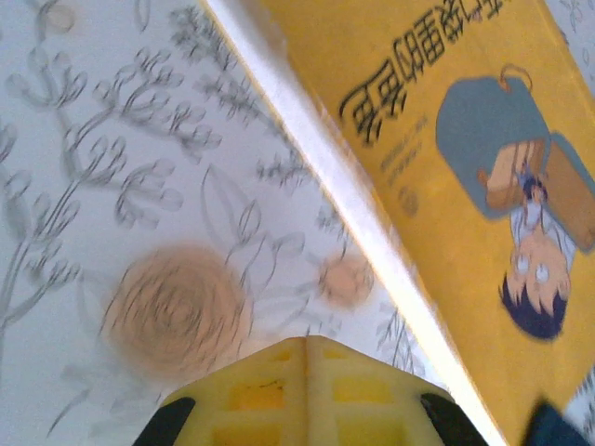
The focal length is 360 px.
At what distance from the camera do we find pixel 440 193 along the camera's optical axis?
0.126 meters

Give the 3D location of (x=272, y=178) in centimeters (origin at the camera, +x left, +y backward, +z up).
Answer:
(0.9, -12.0, 1.5)

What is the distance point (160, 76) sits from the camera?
10.9 centimetres

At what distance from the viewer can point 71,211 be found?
97 millimetres

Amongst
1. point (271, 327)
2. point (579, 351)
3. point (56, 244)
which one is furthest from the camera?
point (579, 351)

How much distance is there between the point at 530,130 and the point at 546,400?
0.107 m

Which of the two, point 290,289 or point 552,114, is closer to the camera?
point 290,289

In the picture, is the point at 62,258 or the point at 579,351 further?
the point at 579,351

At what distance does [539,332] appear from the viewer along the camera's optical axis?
139mm

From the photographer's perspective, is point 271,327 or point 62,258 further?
point 271,327

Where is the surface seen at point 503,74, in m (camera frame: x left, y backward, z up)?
(-0.083, -0.147, 0.061)

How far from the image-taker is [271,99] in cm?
11.9

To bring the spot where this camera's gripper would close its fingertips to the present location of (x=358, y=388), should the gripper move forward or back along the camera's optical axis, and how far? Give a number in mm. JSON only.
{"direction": "back", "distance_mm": 21}

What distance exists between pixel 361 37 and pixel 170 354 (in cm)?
11.6

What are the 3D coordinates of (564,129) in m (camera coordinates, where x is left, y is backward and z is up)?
(-0.118, -0.160, 0.042)

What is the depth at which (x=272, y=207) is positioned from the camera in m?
0.119

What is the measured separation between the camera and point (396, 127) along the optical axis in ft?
0.398

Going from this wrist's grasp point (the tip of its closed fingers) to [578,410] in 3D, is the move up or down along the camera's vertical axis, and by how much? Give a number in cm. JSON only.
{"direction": "down", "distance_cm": 5.3}

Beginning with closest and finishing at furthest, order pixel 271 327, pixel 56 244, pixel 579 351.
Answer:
pixel 56 244
pixel 271 327
pixel 579 351

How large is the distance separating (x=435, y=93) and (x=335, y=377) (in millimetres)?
108

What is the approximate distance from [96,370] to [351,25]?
0.423ft

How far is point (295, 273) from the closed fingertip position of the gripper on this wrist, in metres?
0.032

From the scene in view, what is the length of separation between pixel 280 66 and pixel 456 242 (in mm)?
83

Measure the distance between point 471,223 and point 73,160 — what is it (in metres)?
0.129

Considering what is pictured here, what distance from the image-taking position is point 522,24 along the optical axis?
0.156 metres

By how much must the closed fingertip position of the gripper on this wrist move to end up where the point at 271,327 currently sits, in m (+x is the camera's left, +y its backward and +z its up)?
(0.011, -0.022, 0.001)

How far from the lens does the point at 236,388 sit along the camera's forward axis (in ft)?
0.235
